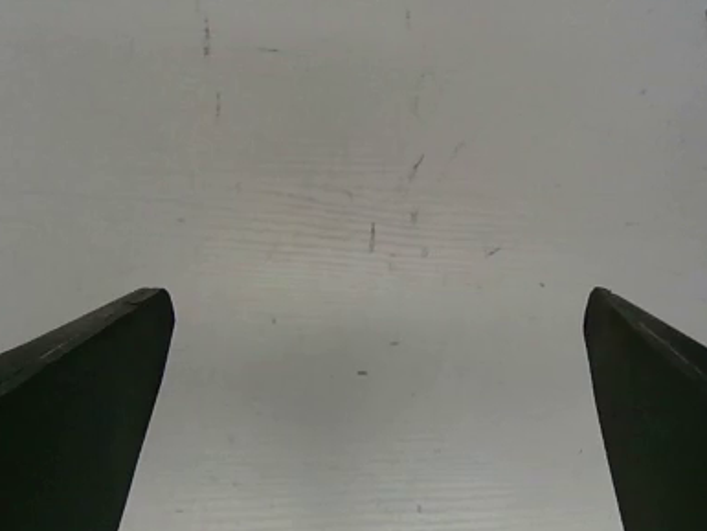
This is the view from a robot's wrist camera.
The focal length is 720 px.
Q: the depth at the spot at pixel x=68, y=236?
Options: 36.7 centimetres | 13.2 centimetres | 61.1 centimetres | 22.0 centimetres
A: 36.7 centimetres
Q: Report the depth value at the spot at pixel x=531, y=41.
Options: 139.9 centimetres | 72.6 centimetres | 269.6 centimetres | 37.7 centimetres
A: 37.7 centimetres
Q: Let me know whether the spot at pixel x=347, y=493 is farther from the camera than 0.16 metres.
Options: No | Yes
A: Yes
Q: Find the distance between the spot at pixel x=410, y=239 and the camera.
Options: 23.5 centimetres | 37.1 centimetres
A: 37.1 centimetres
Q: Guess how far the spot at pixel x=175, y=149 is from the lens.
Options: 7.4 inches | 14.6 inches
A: 14.6 inches
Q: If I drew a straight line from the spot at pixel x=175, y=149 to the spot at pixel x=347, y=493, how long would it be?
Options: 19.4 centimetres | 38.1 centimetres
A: 19.4 centimetres
